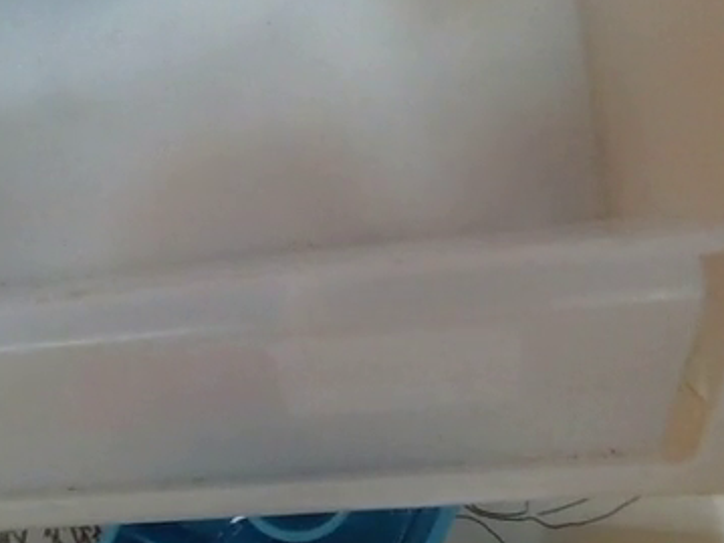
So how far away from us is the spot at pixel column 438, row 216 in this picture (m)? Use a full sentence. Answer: In this image, the depth of the spot at pixel column 438, row 216 is roughly 0.102m.
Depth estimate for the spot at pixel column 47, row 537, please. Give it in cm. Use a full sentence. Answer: The spot at pixel column 47, row 537 appears at a camera distance of 10.3cm.
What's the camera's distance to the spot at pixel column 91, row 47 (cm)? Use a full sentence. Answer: The spot at pixel column 91, row 47 sits 10.7cm from the camera.
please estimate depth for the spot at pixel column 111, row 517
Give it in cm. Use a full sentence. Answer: From the lens, the spot at pixel column 111, row 517 is about 6.8cm away.
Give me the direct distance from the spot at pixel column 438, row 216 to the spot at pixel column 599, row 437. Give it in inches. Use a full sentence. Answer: The distance from the spot at pixel column 438, row 216 to the spot at pixel column 599, row 437 is 1.8in.
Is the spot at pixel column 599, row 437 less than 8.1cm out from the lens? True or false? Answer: True.
